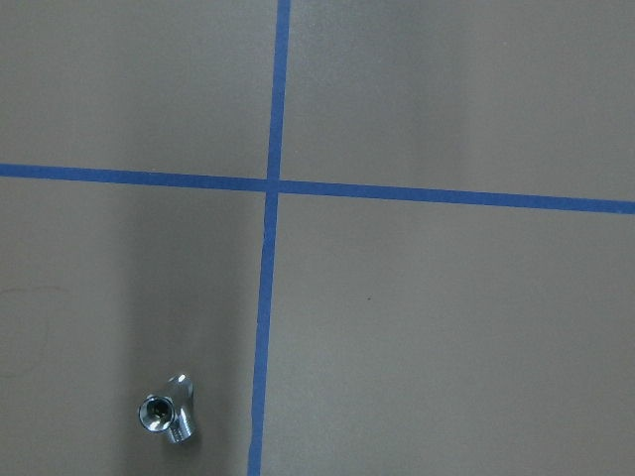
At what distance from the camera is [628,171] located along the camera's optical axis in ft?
1.210

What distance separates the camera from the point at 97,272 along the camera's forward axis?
361mm

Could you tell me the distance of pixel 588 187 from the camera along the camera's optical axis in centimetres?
36.8

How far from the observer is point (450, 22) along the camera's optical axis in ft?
1.204

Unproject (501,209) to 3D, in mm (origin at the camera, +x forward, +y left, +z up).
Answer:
(367, -147, 21)

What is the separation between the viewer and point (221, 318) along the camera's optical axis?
363 millimetres

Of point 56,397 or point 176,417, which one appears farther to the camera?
point 56,397

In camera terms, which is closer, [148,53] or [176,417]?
[176,417]

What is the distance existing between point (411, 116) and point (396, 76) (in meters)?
0.034

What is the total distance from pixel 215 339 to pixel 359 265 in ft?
0.421

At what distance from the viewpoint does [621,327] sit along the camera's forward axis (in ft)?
1.207

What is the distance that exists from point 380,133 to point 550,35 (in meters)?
0.159

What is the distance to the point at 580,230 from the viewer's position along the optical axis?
0.368 m

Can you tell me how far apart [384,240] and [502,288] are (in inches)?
4.02

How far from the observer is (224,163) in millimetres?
364

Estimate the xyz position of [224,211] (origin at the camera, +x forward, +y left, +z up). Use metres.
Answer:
(0.363, 0.074, 0.020)

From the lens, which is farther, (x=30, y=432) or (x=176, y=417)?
(x=30, y=432)

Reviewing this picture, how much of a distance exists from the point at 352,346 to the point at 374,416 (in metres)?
0.059

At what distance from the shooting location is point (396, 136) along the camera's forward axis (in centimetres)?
36.6

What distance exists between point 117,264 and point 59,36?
0.615 ft

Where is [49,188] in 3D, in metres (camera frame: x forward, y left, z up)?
(0.361, 0.213, 0.038)
